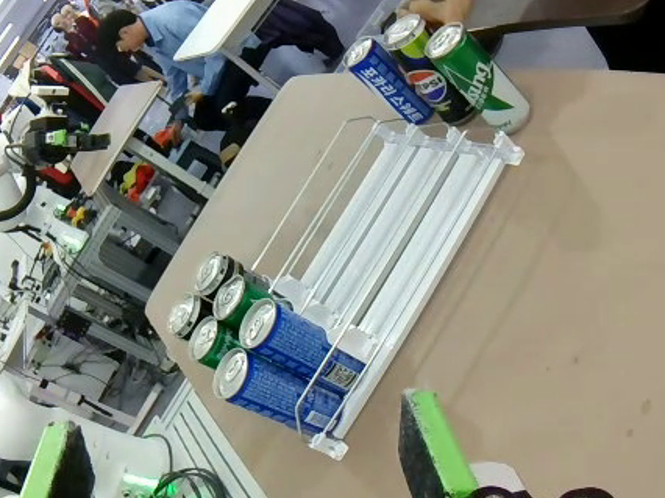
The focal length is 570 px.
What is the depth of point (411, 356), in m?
0.557
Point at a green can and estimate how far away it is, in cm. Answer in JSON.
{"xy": [456, 52], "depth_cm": 53.0}
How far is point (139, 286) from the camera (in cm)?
285.4
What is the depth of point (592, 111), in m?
0.514
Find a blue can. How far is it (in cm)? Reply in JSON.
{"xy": [372, 64], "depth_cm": 66.6}
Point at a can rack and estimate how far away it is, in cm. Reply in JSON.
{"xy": [394, 239], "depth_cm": 65.3}
